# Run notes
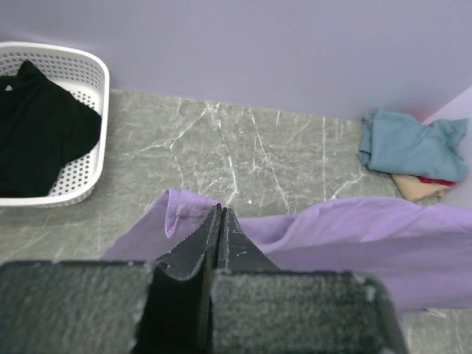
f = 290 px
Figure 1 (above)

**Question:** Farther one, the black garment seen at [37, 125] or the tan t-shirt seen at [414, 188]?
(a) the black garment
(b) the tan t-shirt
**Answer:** (b) the tan t-shirt

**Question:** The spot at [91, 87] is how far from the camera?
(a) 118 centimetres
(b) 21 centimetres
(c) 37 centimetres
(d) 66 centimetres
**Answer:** (d) 66 centimetres

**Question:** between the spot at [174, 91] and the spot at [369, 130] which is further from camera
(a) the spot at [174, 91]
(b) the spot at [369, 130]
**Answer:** (b) the spot at [369, 130]

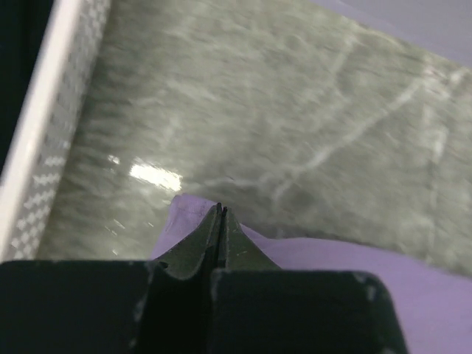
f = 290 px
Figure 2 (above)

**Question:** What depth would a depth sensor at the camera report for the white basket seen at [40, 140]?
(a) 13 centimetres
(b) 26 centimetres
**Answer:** (a) 13 centimetres

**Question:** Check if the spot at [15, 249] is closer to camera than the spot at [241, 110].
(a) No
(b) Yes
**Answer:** (b) Yes

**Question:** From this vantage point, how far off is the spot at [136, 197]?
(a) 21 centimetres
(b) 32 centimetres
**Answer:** (a) 21 centimetres

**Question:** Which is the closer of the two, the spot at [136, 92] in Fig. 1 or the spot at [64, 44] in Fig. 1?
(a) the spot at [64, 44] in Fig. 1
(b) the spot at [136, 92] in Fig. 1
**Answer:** (a) the spot at [64, 44] in Fig. 1

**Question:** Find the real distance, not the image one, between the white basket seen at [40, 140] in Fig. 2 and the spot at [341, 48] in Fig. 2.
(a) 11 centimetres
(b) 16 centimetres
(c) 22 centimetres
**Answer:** (c) 22 centimetres

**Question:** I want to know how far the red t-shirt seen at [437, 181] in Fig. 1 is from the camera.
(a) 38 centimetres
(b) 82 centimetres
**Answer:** (b) 82 centimetres

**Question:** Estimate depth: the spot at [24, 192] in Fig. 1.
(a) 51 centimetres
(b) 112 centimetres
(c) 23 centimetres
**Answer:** (a) 51 centimetres

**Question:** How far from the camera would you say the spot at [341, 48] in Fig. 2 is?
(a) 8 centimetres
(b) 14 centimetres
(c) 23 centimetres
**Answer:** (c) 23 centimetres

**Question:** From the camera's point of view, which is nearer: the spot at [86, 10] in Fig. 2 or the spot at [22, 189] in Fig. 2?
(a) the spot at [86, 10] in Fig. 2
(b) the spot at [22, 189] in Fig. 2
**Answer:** (b) the spot at [22, 189] in Fig. 2

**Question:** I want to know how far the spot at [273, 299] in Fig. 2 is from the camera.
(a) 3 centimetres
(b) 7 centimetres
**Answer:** (a) 3 centimetres

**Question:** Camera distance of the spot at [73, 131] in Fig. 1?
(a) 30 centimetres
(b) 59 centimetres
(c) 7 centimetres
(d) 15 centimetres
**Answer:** (b) 59 centimetres

